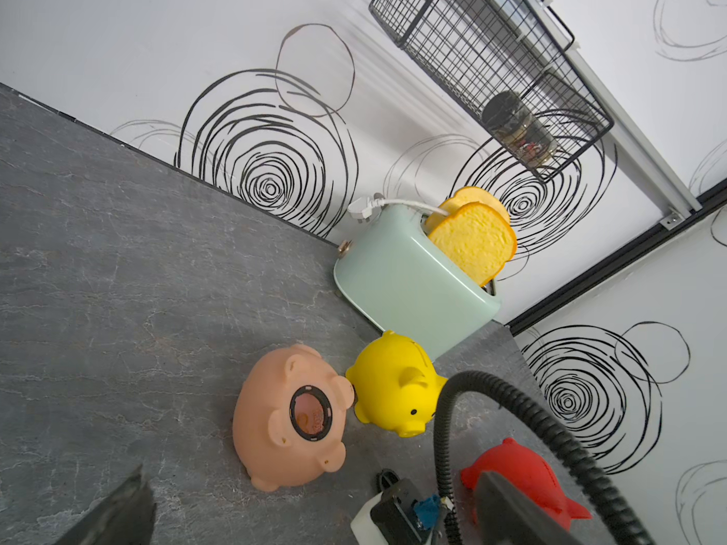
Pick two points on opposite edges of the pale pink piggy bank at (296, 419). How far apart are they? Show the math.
Physical size ~ 9.9 cm
Endpoints: (234, 410), (344, 427)
Apparent size = sqrt((344 - 234)**2 + (427 - 410)**2) = 111 px
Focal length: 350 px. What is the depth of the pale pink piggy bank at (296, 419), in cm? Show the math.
Depth = focal length * physical size / apparent size = 350 * 9.9 / 111 = 31.2 cm
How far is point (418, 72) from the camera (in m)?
0.526
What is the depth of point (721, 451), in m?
0.598
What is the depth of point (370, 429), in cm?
45.7
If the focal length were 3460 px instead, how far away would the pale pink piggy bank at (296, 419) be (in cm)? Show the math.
Depth = focal length * physical size / apparent size = 3460 * 9.9 / 111 = 308.6 cm
